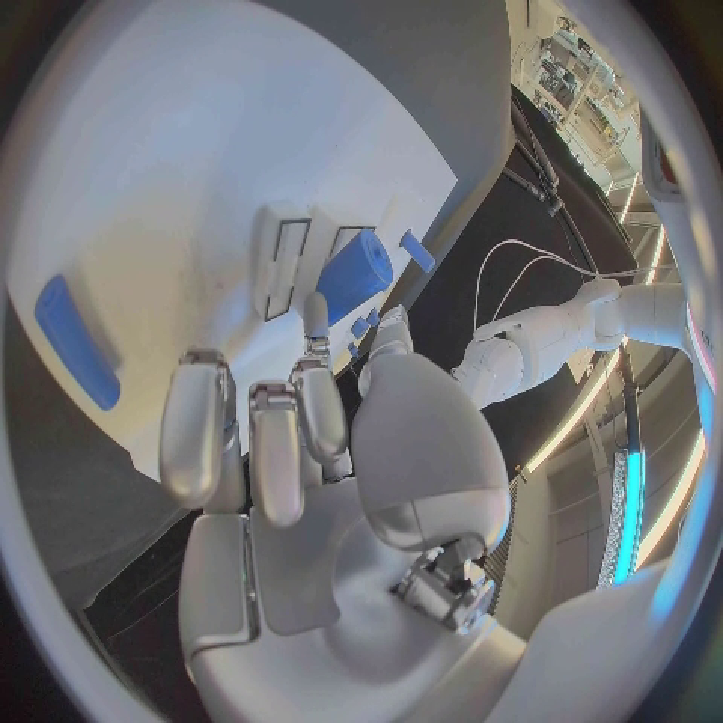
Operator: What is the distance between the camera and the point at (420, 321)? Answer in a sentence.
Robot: The distance from the camera to the point at (420, 321) is 31.7in.
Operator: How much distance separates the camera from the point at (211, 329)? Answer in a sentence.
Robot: The range from the camera to the point at (211, 329) is 3.8in.
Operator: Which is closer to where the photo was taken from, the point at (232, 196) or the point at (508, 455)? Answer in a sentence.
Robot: Between the point at (232, 196) and the point at (508, 455), the lens is nearest to the point at (232, 196).
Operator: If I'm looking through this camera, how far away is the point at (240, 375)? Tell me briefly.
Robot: The scene depth at the point at (240, 375) is 5.8in.
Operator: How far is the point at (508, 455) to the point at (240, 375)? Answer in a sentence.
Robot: The point at (508, 455) and the point at (240, 375) sit about 50.5in from each other.
